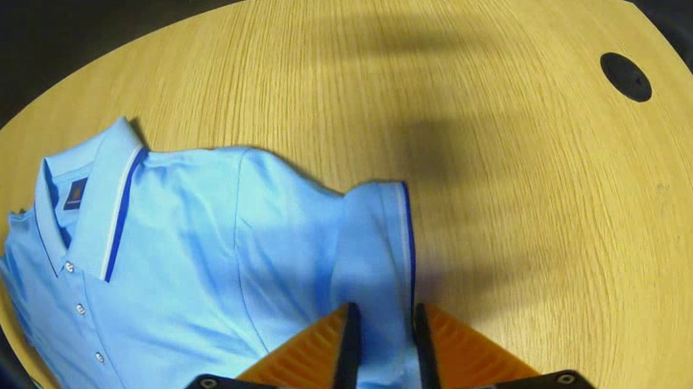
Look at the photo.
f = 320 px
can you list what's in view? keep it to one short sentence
there's a light blue polo shirt on a wooden table, a black oval fitting in the tabletop, and two orange and black gripper fingers.
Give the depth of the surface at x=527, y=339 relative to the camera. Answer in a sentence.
I'd say 0.119 m.
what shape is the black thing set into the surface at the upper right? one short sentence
it's a flat oval.
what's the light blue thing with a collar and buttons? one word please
shirt
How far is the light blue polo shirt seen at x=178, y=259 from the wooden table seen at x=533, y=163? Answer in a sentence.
It comes to 0.208 m.
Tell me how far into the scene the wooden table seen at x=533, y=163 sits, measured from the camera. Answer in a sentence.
The camera is 0.144 m from the wooden table seen at x=533, y=163.
